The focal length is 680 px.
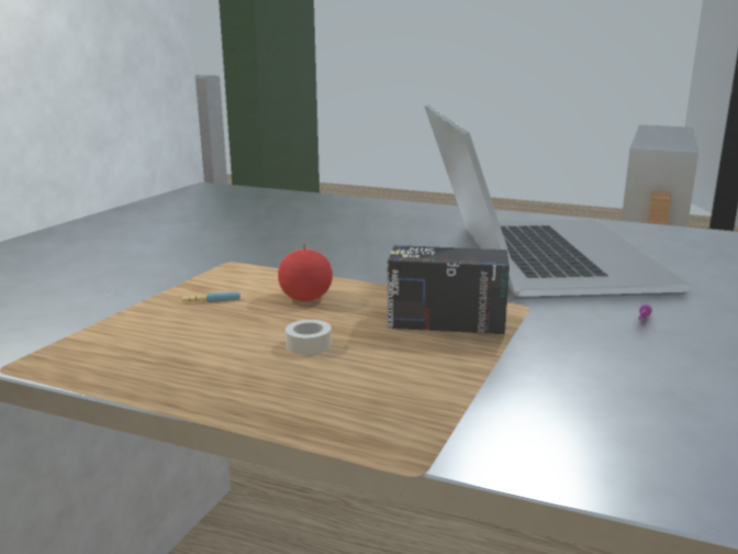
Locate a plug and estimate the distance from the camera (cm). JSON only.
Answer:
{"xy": [214, 297], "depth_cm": 84.9}

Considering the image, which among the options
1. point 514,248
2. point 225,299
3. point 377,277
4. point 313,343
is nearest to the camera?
point 313,343

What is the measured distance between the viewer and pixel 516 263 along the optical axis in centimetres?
95.3

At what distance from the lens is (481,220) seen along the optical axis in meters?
0.922

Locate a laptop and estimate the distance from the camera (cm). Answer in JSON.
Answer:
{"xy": [546, 244], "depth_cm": 104.2}

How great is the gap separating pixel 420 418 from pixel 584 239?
59.6 cm

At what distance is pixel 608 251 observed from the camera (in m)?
1.009

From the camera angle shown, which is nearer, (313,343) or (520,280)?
(313,343)

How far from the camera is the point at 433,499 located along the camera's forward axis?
51.6 cm

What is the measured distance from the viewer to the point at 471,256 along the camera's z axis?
2.486 ft

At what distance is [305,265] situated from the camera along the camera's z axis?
821mm

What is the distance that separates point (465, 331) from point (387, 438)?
23.0 cm

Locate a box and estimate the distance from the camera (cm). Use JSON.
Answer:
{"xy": [447, 289], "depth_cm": 74.5}

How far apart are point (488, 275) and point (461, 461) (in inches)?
10.12

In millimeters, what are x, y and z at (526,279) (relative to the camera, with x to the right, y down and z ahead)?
(207, 4, 890)

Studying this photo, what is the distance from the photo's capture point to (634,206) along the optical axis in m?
1.869

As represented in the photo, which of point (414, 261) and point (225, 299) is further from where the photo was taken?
point (225, 299)

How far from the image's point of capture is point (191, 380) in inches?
25.94

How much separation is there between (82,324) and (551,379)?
0.520m

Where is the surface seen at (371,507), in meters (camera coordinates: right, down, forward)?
(0.008, 0.593, 1.765)
